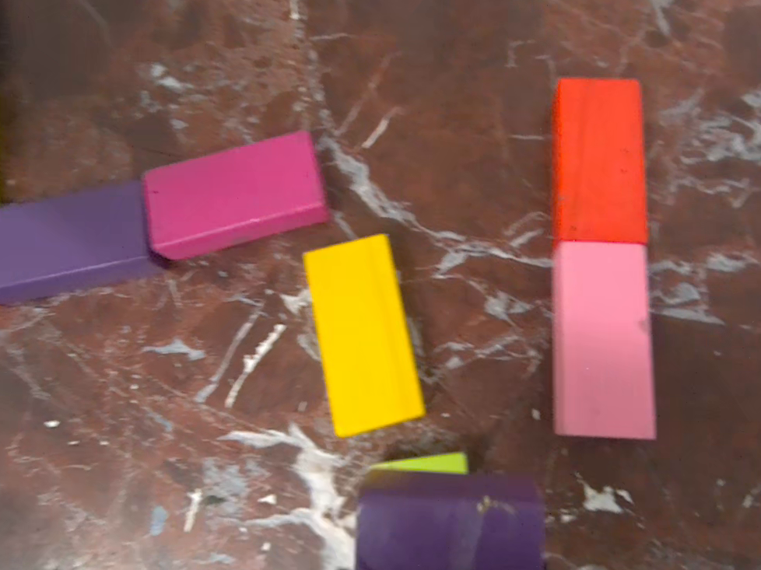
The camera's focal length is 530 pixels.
longest extent of the magenta bar at <234, 193>: 61 mm
the yellow bar at <366, 333> - width: 30 mm
range the yellow bar at <366, 333> to the pink bar at <603, 340>: 78 mm
the magenta bar at <234, 193> width: 31 mm
length (the yellow bar at <366, 333>): 59 mm
the purple cube camera distance: 86 mm
